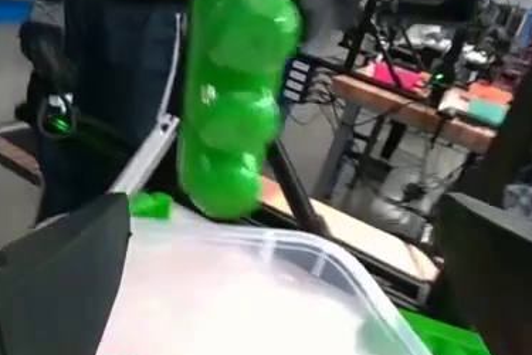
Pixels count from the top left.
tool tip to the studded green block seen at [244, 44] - 4.5 cm.
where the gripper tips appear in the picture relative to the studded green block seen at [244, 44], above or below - Below.
